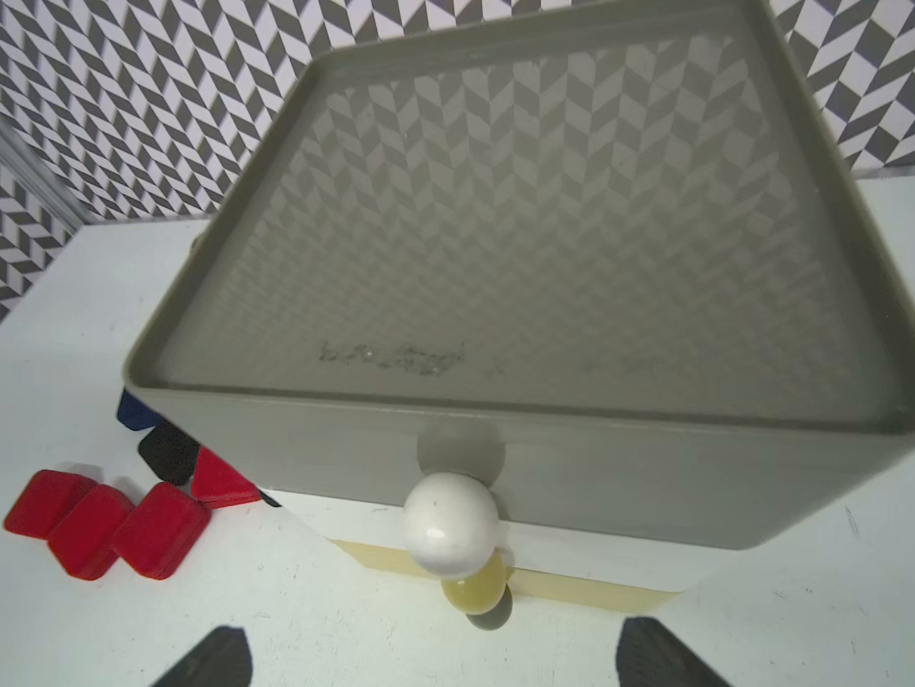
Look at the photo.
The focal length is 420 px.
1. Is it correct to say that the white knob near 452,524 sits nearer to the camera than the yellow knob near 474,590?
Yes
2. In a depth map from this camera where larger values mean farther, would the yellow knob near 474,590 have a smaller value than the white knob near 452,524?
No
